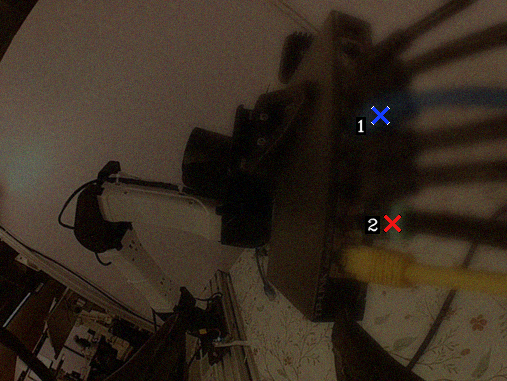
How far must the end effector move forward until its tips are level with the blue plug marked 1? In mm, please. Around 33 mm to go.
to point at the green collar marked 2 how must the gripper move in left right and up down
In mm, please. 43 mm right and 44 mm up in the gripper's frame.
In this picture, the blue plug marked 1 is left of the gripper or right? Looks like right.
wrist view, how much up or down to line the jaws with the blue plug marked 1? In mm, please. About 73 mm up.
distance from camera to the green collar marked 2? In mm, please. Somewhere near 78 mm.
